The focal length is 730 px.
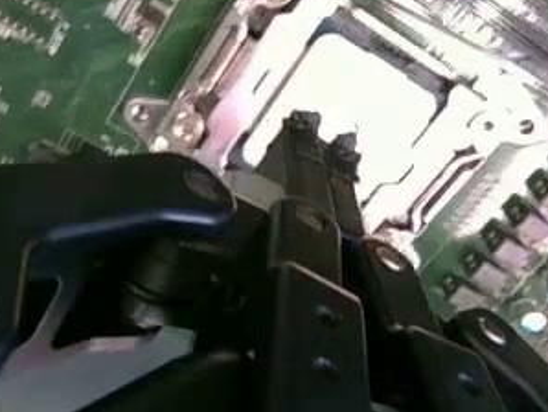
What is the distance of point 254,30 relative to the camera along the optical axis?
193 mm

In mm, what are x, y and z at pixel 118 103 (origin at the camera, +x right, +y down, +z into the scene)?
(-44, -29, 204)

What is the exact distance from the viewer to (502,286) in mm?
234

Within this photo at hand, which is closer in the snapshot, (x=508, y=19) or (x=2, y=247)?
(x=2, y=247)

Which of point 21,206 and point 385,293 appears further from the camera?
point 385,293

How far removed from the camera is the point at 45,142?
210mm

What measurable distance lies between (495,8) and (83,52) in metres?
0.110

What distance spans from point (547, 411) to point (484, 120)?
11.4 cm

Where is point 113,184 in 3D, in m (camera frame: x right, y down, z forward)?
(-0.023, -0.003, 0.103)

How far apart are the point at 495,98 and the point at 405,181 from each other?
0.110 feet

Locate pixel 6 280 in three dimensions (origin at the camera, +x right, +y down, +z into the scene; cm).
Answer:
(-2.9, 0.8, 7.7)

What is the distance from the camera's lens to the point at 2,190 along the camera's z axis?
0.296 feet

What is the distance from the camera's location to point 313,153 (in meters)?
0.149

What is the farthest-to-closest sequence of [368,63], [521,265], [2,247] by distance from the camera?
[521,265]
[368,63]
[2,247]

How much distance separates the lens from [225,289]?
0.364 feet

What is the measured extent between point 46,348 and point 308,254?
1.54 inches

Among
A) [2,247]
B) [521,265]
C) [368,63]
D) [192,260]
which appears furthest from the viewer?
[521,265]

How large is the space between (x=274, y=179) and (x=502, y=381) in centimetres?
5.8

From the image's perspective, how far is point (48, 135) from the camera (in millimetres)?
208

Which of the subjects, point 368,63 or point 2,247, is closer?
point 2,247

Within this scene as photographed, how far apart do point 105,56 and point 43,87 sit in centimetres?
2.0

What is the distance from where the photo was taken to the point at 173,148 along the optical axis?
0.674 feet

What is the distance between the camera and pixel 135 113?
0.676ft
